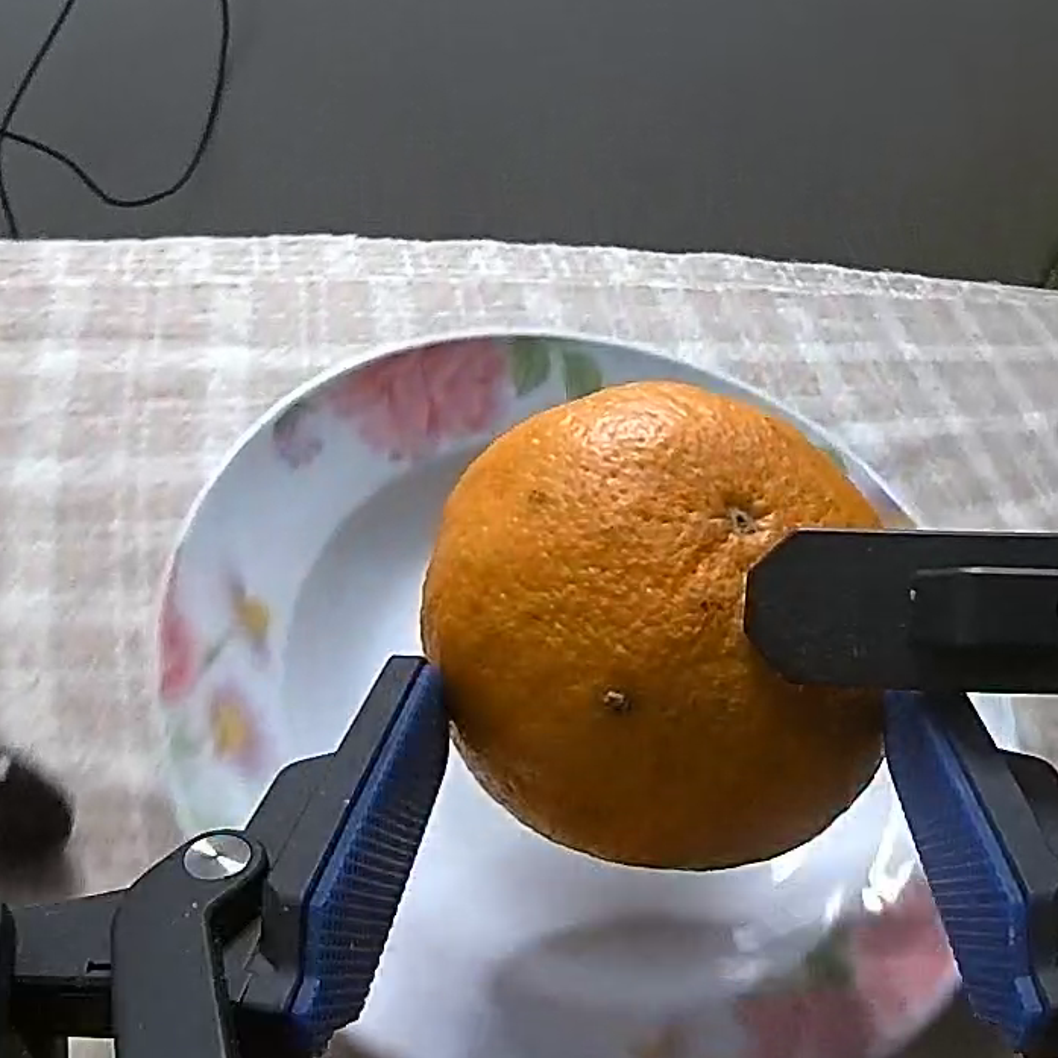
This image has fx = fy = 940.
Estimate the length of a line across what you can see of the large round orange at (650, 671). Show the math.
Actual size: about 6.8 cm
Opposite edges: (649, 868), (652, 381)
Size in pixels = sqrt((652 - 649)^2 + (868 - 381)^2) = 487 px
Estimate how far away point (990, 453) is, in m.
0.325
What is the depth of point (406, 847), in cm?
9.8
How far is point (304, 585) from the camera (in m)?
0.176
